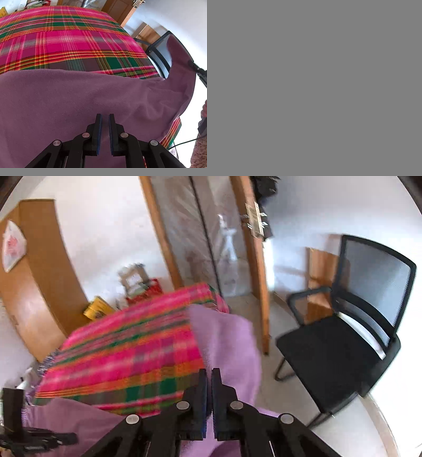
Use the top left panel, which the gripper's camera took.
Q: depth from camera for the spot at pixel (96, 64)
Roughly is fine.
A: ~21 centimetres.
Q: Depth-wise, the spot at pixel (63, 96) or the spot at pixel (93, 37): which comes first?
A: The spot at pixel (63, 96).
Q: Can you tell how far the purple fleece garment at (60, 103) is from the camera? Roughly is fine.
A: ~12 centimetres.
Q: Give the depth of the spot at pixel (98, 109) relative to the camera. Roughly is fine.
A: ~13 centimetres.
Q: Give me the range from the camera to the spot at pixel (146, 78). Roughly is fine.
A: ~27 centimetres.
Q: At what distance from the camera does the spot at pixel (37, 28) appear? Roughly is fine.
A: ~20 centimetres.
